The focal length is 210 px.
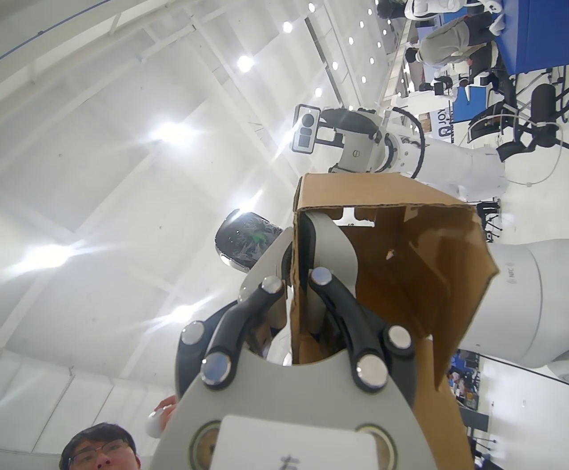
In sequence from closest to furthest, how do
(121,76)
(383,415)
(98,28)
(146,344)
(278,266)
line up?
(383,415), (278,266), (98,28), (121,76), (146,344)

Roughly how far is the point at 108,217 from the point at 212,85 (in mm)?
2484

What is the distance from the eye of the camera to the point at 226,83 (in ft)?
11.273

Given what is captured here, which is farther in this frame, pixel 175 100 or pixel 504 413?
pixel 504 413

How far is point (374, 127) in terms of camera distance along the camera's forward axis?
0.245 meters

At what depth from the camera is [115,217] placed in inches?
104.54

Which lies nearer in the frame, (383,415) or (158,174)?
(383,415)

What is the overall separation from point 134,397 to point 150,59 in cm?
513.1

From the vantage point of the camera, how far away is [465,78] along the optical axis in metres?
3.059

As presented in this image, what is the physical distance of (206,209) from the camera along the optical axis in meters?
3.357

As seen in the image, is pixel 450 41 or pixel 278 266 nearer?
pixel 278 266

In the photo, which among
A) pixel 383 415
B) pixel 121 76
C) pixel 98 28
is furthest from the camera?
pixel 121 76

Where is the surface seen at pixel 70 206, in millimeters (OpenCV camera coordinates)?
(-2683, -178, 2353)

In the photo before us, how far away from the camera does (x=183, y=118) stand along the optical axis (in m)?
3.045

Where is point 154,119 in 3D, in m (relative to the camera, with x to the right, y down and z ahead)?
(-1.882, -1.413, 2.812)

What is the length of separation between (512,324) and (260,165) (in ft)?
12.733

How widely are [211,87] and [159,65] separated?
753 millimetres

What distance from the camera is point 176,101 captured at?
2.967 meters

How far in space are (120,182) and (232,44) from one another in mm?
2899

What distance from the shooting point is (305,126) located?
30.9 cm

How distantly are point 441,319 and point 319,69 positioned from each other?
5786mm

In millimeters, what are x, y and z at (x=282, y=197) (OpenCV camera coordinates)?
(-136, -487, 4263)

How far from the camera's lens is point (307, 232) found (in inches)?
4.23
